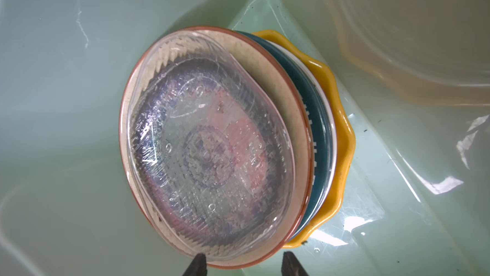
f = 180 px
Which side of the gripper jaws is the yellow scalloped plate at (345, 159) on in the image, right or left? Right.
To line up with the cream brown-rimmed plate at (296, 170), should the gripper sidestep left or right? Right.
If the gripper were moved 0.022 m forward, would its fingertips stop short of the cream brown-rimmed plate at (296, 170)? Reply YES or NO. YES.
